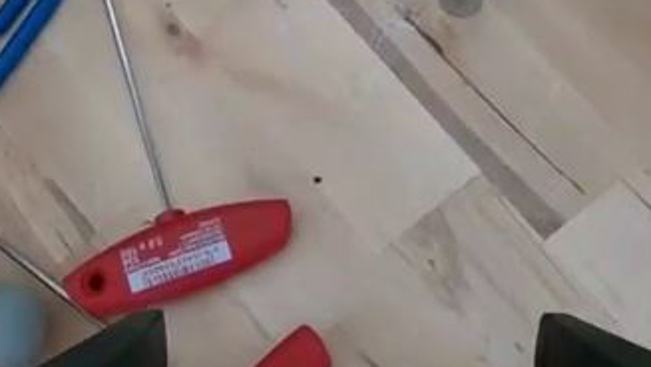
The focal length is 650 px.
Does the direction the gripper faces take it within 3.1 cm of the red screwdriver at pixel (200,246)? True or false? false
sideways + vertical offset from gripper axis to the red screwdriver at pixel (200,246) left 0.040 m / down 0.023 m
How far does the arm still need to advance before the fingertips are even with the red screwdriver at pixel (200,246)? approximately 0.093 m
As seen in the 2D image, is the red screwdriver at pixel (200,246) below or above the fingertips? above
